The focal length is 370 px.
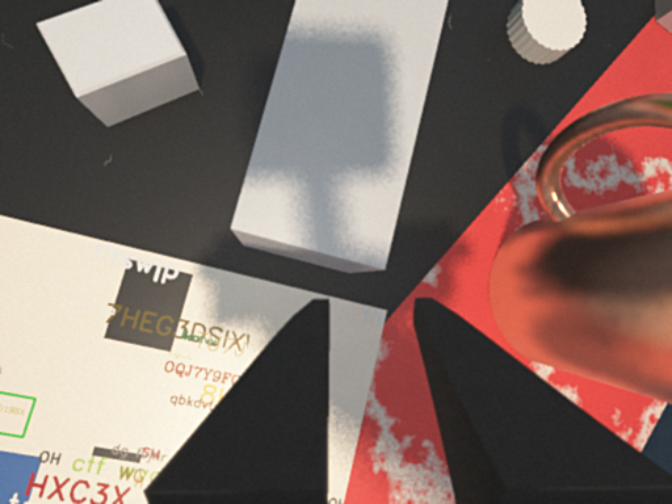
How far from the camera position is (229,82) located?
17.6cm

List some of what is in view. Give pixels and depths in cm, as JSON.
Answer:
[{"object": "cap", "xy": [545, 28], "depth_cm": 19.4}, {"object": "block", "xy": [339, 131], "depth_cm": 12.4}, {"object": "mug", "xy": [593, 269], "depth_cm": 13.1}]

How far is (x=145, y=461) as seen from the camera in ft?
0.52

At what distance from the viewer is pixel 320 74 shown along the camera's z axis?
0.12 meters

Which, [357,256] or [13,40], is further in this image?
[13,40]

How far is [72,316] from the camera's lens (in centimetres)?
15.8

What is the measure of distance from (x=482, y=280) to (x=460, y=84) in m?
0.10

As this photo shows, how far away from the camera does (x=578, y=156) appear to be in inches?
8.16

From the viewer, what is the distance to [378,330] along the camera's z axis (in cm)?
18.0

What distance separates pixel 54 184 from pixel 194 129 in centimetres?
6.3

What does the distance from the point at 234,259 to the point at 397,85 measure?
0.327 feet

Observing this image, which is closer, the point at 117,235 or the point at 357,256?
the point at 357,256

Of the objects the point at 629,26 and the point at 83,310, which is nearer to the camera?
the point at 83,310

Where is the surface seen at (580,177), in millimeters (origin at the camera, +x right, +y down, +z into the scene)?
(135, -41, 206)

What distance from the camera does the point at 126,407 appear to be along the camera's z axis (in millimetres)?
159

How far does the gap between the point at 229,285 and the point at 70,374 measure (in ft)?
0.24

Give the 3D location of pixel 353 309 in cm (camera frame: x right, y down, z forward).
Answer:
(0.8, 2.7, 17.8)

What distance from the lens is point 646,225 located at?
0.12 meters
